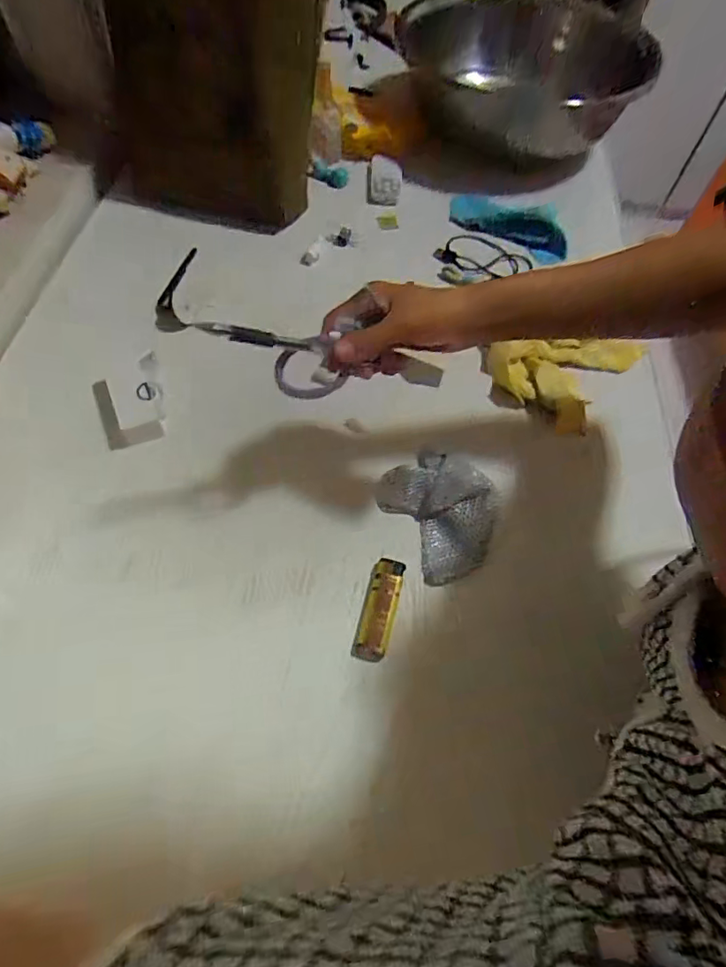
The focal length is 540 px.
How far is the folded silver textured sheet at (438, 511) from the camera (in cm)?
47.9
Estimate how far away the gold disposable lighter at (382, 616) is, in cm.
44.2
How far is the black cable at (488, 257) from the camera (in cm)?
69.1
